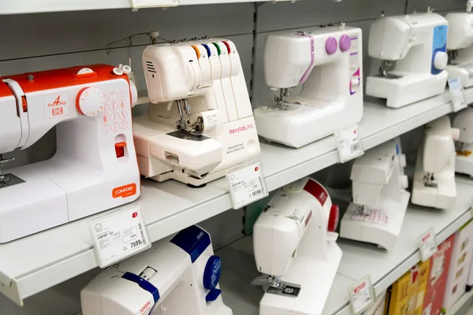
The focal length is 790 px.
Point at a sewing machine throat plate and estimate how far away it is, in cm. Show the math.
Pixel: (188, 136)
Opposite edges: (167, 133), (209, 138)
Span in pixels = sqrt((209 - 167)^2 + (138 - 133)^2) = 42 px
Physical span: about 8.4 cm
Depth = focal length * physical span / span in pixels = 790 * 8.4 / 42 = 158.0 cm
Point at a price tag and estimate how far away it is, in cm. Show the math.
Pixel: (119, 235)
Opposite edges: (95, 253), (142, 216)
Span in pixels = sqrt((142 - 95)^2 + (253 - 216)^2) = 60 px
Physical span: about 10.3 cm
Depth = focal length * physical span / span in pixels = 790 * 10.3 / 60 = 135.6 cm
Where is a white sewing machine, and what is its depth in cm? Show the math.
Pixel: (195, 113)
Opposite edges: (191, 185), (199, 40)
Span in pixels = sqrt((199 - 191)^2 + (185 - 40)^2) = 145 px
Physical span: about 29.0 cm
Depth = focal length * physical span / span in pixels = 790 * 29.0 / 145 = 158.0 cm
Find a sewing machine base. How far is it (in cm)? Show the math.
Pixel: (305, 121)
Opposite edges: (258, 127), (362, 114)
Span in pixels = sqrt((362 - 258)^2 + (127 - 114)^2) = 105 px
Physical span: about 25.1 cm
Depth = focal length * physical span / span in pixels = 790 * 25.1 / 105 = 188.8 cm
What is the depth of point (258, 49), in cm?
211.6
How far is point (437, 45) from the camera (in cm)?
232.7
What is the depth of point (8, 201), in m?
1.357
